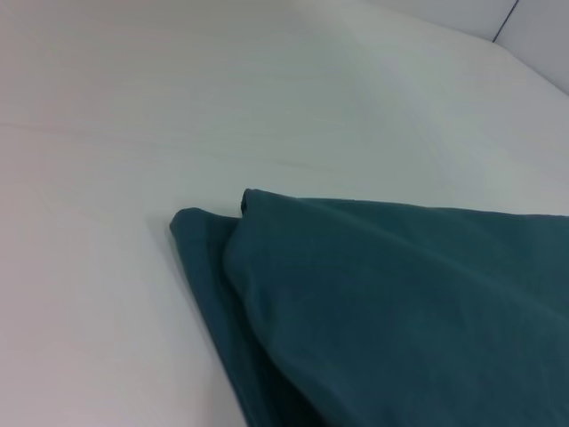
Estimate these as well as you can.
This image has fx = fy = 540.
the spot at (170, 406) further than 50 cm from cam no
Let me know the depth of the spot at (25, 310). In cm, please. 23.7 cm from the camera.
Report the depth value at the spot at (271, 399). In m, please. Approximately 0.247 m.
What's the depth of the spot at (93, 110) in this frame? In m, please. 0.380 m from the camera.
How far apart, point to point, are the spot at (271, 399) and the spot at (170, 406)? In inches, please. They're about 1.8 in apart.
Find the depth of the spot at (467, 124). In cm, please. 66.3 cm or so.
